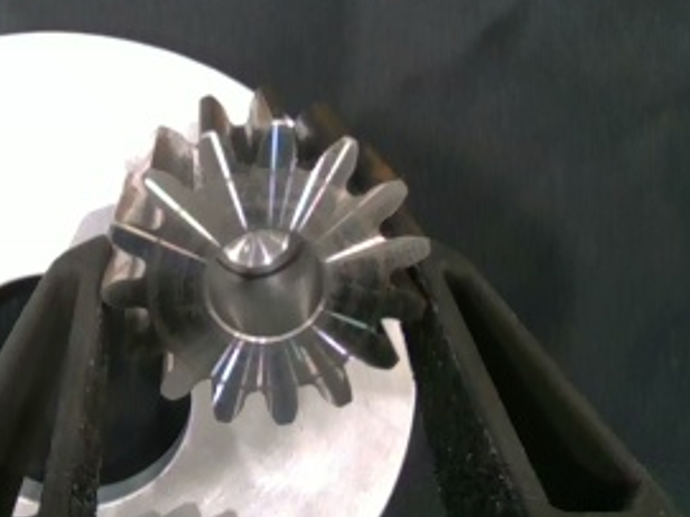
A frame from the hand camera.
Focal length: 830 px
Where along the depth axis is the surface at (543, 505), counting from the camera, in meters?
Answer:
Maybe 0.082 m.
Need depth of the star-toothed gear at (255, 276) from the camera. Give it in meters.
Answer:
Somewhere near 0.107 m.
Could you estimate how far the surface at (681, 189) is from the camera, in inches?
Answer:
Approximately 6.6 in.
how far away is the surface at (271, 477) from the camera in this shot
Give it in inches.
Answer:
About 6.5 in from the camera.
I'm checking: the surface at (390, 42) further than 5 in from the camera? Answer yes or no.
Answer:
yes
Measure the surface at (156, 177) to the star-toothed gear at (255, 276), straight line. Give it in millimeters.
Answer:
Somewhere around 18 mm.
